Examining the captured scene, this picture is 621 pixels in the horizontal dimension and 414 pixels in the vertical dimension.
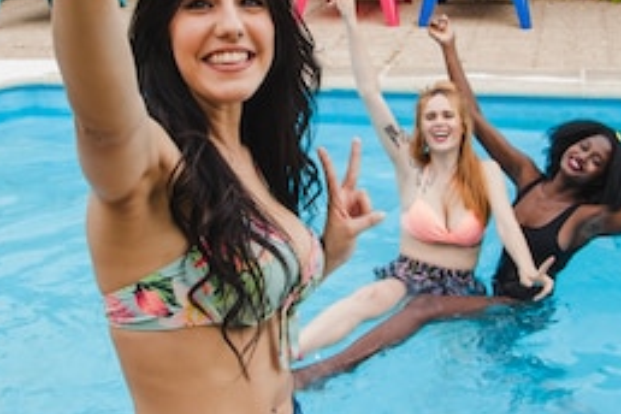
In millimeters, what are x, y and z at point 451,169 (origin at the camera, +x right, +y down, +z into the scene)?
(583, -156, 4316)

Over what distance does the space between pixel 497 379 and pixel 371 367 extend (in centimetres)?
56

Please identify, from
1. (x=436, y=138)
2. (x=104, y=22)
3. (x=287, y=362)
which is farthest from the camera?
(x=436, y=138)

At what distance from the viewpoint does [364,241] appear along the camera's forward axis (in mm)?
5936

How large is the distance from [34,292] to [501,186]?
2533 mm

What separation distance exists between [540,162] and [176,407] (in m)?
5.15

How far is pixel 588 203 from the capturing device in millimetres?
4387

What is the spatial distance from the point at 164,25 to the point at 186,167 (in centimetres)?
32

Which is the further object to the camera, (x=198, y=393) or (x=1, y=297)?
(x=1, y=297)

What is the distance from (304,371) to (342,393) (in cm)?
23

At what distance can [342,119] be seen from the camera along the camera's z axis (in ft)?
23.5

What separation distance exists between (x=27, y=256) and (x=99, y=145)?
4.69 metres

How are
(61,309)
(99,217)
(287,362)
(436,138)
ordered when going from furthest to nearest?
1. (61,309)
2. (436,138)
3. (287,362)
4. (99,217)

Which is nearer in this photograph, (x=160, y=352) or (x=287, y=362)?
(x=160, y=352)

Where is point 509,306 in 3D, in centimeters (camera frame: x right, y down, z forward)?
(85, 42, 449)

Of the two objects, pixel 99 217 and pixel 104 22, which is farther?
pixel 99 217

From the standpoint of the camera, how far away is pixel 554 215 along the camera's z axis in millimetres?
4402

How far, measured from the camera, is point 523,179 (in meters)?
4.75

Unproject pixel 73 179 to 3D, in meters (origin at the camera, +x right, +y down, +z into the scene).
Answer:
(-1.50, -0.18, 6.67)

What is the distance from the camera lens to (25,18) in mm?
9515

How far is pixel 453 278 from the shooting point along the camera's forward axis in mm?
4401

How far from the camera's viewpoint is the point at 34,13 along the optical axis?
9719 millimetres

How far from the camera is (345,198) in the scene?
2037 millimetres
